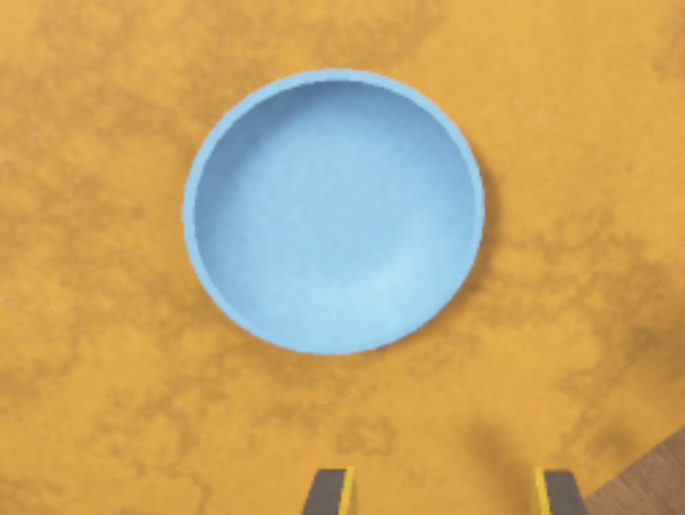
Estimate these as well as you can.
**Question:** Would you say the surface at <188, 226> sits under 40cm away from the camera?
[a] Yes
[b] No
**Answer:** a

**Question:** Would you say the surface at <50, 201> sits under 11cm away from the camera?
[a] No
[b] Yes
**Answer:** a

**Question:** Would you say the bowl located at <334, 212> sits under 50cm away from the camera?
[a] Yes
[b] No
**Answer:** a

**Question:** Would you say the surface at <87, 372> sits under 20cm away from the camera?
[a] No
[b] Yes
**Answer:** a

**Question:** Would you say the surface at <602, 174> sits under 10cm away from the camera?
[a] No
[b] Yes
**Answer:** a

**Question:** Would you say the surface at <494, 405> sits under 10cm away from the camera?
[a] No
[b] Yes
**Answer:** a

